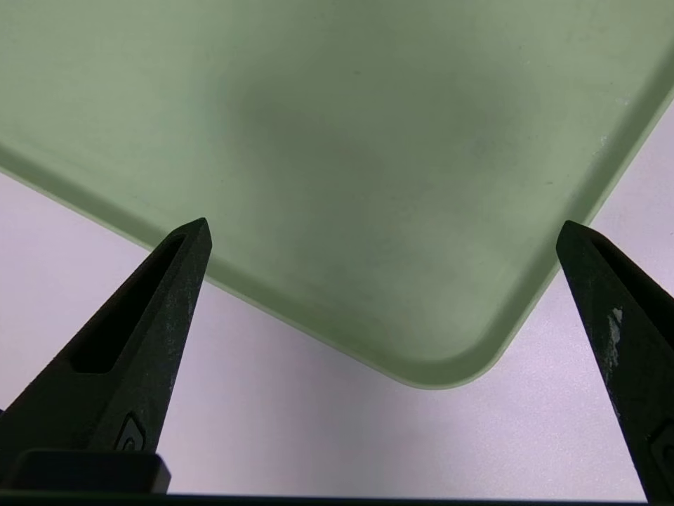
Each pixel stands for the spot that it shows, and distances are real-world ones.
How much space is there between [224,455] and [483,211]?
7.46 inches

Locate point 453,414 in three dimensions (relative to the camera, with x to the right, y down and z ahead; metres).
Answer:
(0.058, 0.081, 0.227)

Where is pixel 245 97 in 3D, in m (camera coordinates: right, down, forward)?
(-0.041, -0.070, 0.205)

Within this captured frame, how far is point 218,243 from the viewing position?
0.222 m

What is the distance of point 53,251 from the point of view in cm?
23.9

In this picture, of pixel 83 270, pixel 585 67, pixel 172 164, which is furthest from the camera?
pixel 83 270

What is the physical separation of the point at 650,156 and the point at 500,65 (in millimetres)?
74

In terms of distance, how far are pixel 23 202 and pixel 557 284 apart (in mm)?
266

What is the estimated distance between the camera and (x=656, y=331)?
0.078 m

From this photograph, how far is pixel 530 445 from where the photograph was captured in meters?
0.224

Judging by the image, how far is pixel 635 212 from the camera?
19.4 centimetres

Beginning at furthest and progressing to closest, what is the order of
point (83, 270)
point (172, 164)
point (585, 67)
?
point (83, 270), point (172, 164), point (585, 67)

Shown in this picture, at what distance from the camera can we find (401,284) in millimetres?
214

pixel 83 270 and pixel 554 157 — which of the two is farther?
pixel 83 270

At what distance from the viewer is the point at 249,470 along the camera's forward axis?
0.252 m

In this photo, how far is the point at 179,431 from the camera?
0.830ft

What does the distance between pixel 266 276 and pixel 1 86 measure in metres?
0.157

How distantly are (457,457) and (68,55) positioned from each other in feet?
0.891

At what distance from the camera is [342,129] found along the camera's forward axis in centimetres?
20.2

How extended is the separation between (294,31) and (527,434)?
219mm

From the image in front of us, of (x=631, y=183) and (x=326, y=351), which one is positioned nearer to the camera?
(x=631, y=183)

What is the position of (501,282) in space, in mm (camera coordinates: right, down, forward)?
(75, 13, 206)

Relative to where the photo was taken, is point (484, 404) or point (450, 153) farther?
point (484, 404)
